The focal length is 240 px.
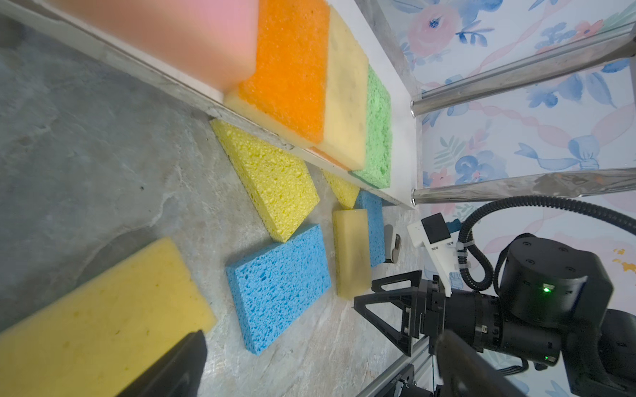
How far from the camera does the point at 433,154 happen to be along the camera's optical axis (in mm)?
801

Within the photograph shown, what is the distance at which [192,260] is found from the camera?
183 millimetres

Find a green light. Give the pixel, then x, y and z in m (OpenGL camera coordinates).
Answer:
[547,289], at (0.199, -0.074, -0.204)

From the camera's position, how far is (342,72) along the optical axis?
0.210m

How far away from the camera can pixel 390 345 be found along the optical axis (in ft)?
1.511

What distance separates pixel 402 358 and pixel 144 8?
0.613 metres

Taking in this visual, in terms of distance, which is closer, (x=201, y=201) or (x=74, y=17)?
(x=74, y=17)

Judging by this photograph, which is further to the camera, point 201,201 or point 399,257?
point 399,257

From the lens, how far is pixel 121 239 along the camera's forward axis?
15.1 cm

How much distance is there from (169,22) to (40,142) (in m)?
0.099

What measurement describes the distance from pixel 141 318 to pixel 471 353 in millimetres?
164

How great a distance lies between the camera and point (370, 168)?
248 millimetres

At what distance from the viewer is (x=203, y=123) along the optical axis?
0.199 metres

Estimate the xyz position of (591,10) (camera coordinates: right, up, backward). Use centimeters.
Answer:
(60.8, 39.2, -53.8)

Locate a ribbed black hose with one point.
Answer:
[563,205]

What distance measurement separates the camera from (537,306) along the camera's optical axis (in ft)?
0.701

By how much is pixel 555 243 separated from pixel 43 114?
399 mm

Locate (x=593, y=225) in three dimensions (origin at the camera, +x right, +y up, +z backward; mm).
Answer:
(631, -57, -540)

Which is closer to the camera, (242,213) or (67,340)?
(67,340)
